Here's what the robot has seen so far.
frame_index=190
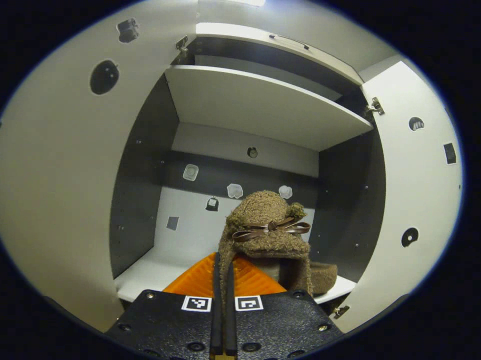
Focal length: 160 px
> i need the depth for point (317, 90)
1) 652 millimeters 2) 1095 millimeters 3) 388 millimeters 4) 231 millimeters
3
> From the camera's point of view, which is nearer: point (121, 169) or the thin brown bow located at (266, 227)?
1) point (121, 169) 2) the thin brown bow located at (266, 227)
2
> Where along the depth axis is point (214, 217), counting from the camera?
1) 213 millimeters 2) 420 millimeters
2
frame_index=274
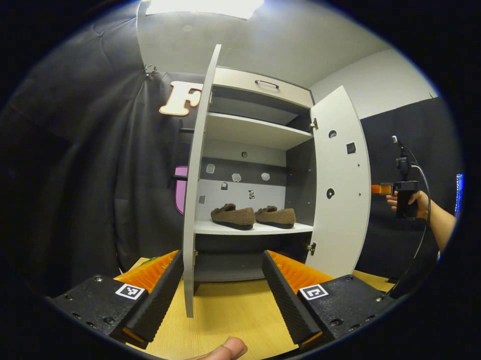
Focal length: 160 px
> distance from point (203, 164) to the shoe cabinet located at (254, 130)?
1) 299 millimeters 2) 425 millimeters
1
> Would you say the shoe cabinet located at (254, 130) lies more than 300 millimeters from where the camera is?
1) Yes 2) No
1
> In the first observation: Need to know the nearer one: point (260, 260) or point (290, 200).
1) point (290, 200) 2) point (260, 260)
2
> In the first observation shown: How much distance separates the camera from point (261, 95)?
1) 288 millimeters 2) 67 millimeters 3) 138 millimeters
1
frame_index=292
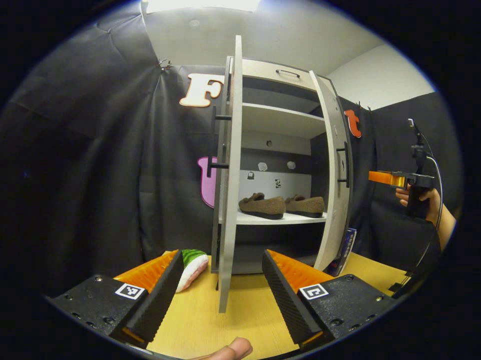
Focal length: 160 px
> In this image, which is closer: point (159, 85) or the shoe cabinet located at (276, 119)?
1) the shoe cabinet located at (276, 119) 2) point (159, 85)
1
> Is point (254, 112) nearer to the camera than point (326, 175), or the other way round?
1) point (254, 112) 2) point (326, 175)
1
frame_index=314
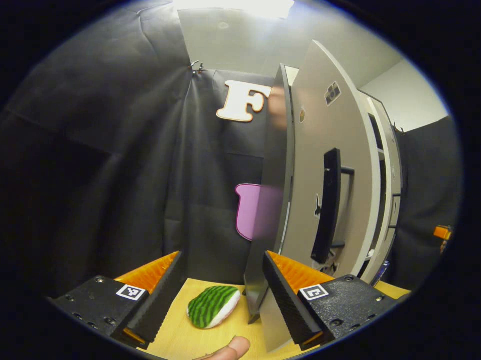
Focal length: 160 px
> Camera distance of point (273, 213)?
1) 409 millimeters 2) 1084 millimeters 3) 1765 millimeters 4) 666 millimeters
1
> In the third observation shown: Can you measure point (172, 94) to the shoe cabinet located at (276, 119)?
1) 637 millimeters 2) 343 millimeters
1
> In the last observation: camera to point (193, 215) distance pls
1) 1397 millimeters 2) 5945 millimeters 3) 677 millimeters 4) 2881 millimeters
3
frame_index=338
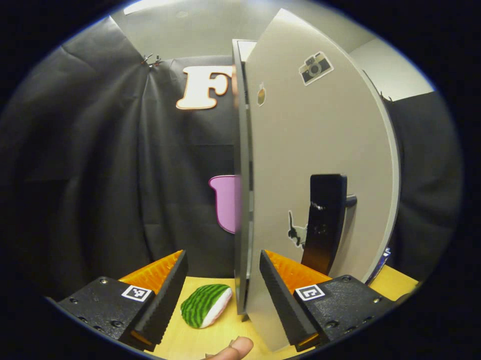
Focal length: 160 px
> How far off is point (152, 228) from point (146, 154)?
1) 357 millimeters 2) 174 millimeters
1
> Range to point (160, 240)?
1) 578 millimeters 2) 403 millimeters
1
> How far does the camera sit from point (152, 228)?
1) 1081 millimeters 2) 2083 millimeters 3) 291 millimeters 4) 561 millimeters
4
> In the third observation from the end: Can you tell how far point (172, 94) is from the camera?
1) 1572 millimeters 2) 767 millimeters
2
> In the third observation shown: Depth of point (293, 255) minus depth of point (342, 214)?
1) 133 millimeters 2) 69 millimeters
1
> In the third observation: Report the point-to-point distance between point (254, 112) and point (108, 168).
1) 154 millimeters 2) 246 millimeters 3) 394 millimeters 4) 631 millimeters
4
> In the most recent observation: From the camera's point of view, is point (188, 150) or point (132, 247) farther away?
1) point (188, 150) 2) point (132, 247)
1
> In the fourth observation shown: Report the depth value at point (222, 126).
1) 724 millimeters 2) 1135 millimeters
1
